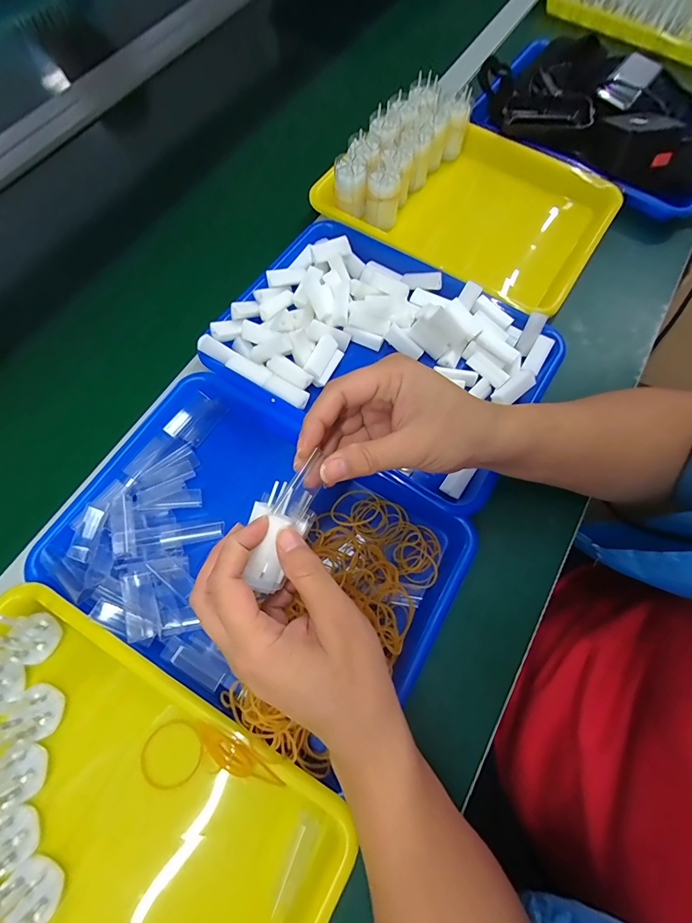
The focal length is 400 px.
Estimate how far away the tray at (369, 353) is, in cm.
43.0
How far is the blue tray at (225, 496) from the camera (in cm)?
35.8
